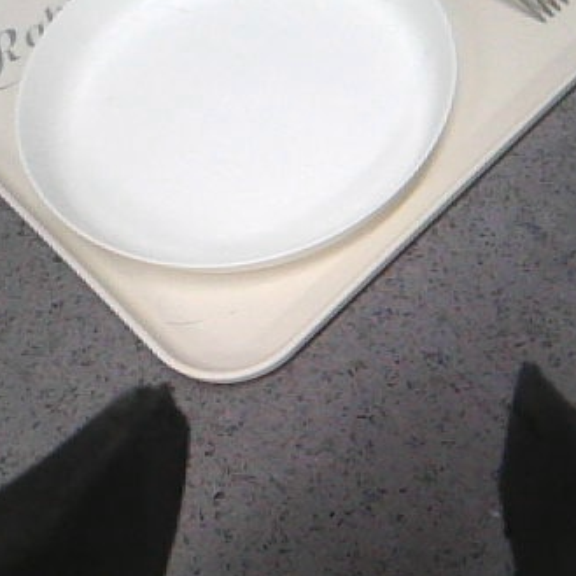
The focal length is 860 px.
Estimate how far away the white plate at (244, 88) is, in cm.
36.2
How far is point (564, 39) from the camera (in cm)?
37.0
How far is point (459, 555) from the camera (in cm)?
27.3
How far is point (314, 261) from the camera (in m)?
0.33
